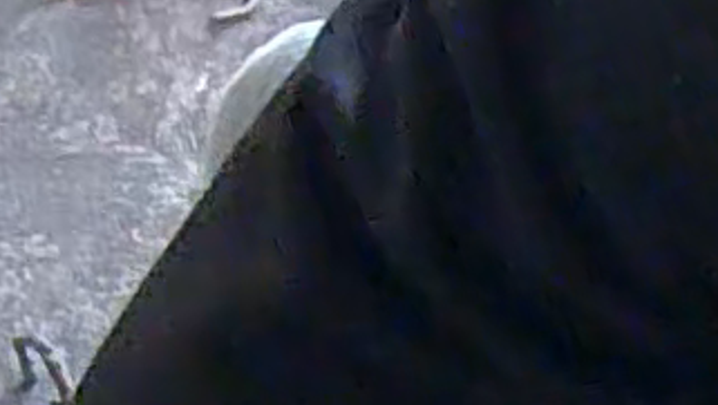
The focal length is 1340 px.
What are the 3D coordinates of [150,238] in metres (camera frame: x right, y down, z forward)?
(-0.157, 0.027, 1.010)

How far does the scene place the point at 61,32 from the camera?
111.9cm

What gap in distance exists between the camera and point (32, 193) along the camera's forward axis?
102.2cm

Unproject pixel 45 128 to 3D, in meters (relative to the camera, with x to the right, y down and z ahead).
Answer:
(-0.250, -0.059, 1.059)

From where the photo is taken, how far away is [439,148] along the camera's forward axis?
0.999 feet

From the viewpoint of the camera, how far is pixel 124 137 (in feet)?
3.465

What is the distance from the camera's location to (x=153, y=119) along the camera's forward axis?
1.060m

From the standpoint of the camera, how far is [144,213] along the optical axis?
102.2 centimetres

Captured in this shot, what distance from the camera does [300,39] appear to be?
0.452 metres

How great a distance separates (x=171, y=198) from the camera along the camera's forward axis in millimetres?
1032

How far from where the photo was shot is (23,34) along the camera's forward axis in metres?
1.113

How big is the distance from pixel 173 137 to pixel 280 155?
738 mm

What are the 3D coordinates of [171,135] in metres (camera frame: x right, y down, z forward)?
(-0.148, -0.053, 1.053)
